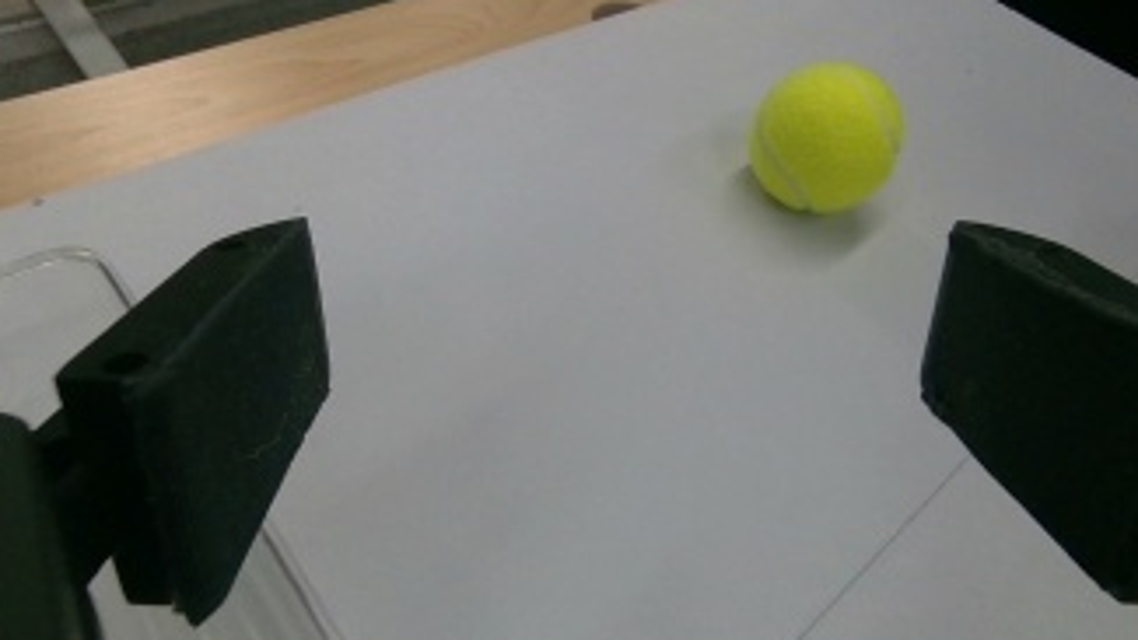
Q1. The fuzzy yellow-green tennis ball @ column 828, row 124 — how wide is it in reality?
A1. Somewhere near 6.3 centimeters.

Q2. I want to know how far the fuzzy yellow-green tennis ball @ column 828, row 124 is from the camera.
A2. Approximately 31.7 centimeters.

